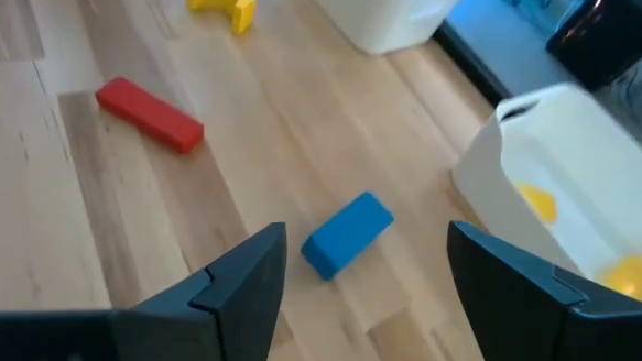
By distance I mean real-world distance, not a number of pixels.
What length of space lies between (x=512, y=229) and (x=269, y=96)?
9.41 inches

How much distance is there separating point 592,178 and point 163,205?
440 millimetres

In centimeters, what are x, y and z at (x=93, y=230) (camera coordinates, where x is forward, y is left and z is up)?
(22.7, 14.1, -3.1)

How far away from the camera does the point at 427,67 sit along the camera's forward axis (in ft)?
1.369

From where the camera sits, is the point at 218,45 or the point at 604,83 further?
the point at 604,83

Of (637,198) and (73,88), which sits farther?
(637,198)

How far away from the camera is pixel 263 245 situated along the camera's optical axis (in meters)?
0.089

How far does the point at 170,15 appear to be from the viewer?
1.139 ft

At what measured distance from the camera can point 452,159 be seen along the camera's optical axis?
0.347m

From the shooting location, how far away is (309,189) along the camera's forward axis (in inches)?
11.21

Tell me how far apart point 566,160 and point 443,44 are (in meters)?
0.202

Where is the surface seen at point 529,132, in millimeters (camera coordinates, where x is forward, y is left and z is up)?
(365, -220, 51)

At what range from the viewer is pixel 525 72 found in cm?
215.9

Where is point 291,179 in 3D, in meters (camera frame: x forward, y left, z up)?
(0.285, 0.023, 0.000)

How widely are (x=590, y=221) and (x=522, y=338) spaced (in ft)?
1.209

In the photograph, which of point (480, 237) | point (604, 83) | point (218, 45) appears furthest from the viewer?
point (604, 83)

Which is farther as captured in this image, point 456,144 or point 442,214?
point 456,144

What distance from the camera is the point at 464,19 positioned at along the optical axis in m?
2.300

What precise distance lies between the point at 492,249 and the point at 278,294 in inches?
2.16

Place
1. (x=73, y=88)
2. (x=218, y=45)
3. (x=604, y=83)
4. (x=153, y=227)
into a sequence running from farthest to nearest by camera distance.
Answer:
(x=604, y=83) → (x=218, y=45) → (x=73, y=88) → (x=153, y=227)

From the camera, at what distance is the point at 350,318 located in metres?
0.239

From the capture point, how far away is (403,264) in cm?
27.1
